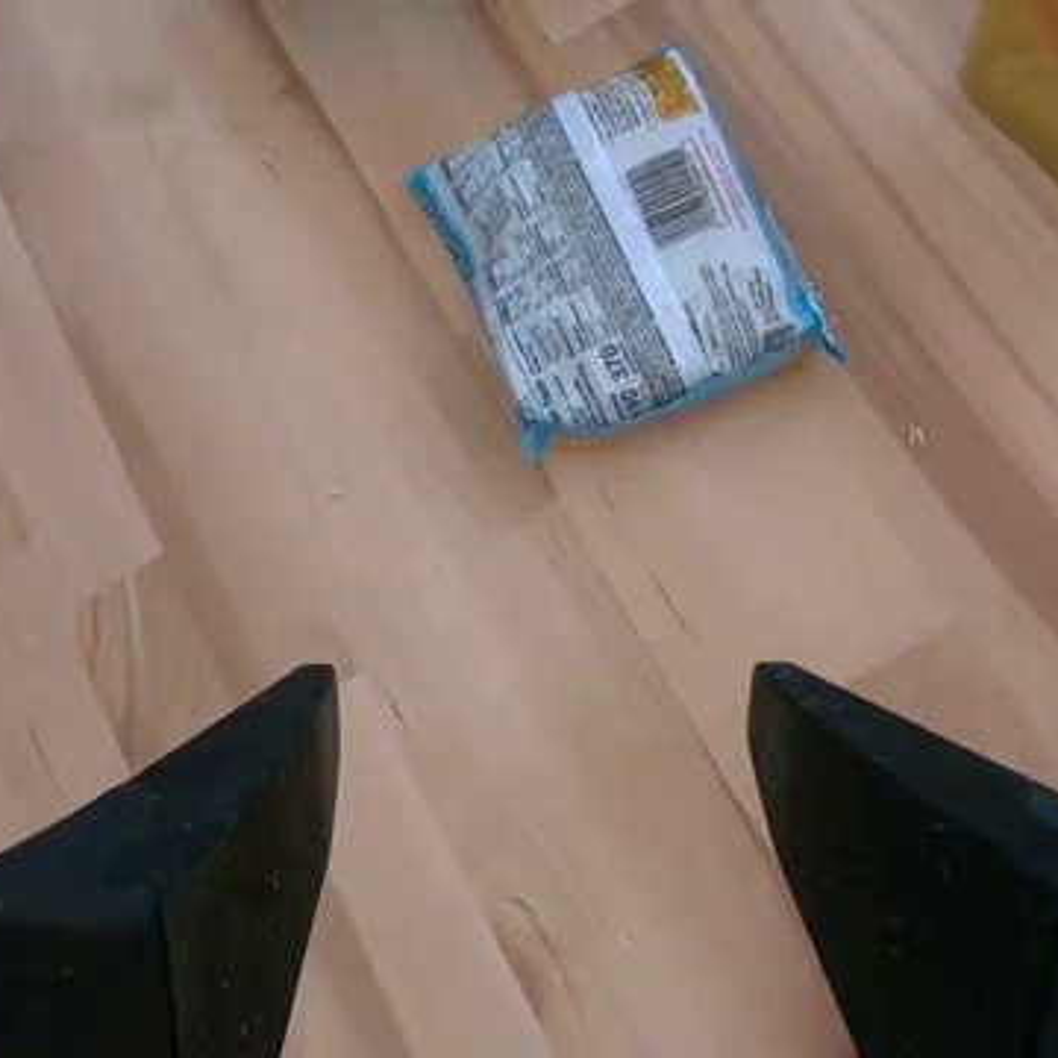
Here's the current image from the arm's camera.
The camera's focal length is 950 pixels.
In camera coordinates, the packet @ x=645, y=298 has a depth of 12 inches.
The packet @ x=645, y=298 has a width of 4 inches.
